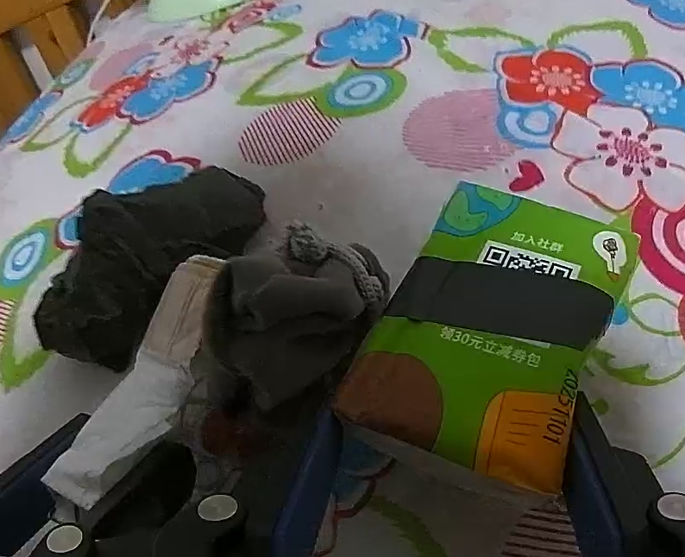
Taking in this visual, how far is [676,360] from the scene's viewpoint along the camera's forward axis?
135mm

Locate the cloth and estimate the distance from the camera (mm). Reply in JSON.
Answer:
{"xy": [667, 94], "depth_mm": 213}

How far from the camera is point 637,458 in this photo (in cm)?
8.2

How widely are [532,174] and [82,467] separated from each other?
18.6cm

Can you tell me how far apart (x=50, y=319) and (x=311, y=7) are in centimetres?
29.8

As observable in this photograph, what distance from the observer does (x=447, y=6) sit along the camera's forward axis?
1.042 feet

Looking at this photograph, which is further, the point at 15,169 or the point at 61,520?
the point at 15,169

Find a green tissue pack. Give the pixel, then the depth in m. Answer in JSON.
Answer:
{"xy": [493, 344], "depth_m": 0.104}

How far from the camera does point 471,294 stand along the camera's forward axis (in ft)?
0.372

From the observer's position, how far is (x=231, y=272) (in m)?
0.134

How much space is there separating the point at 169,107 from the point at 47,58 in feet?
1.722

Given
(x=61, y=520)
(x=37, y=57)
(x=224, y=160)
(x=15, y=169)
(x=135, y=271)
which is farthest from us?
(x=37, y=57)

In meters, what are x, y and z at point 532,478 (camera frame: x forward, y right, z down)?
(0.089, 0.034, 0.037)

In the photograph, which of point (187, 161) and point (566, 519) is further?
point (187, 161)

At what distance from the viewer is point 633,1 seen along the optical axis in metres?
0.285

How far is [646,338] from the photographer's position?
14.3 cm

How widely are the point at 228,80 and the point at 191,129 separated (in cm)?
5.0

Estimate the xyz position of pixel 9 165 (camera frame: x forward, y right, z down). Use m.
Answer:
(0.333, -0.252, -0.080)

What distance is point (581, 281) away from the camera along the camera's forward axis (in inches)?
4.26
